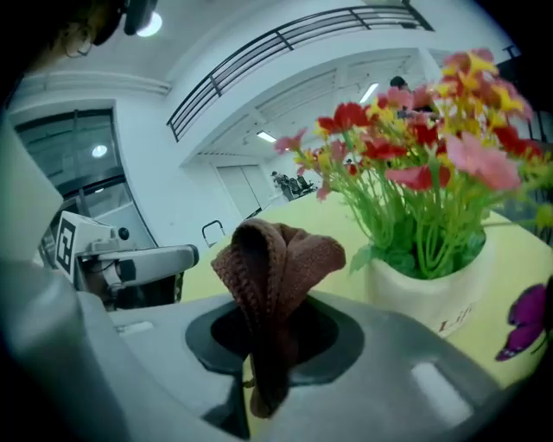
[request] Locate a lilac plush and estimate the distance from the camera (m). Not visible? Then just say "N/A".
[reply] N/A
[request] Who is nearer to the camera, the point at 224,211 or the brown knitted cloth? Reply in plain English. Not visible? Then just say "N/A".
[reply] The brown knitted cloth is in front.
[request] distance from camera to the point at 281,184? Reply in plain English.
[reply] Estimated at 5.00m.
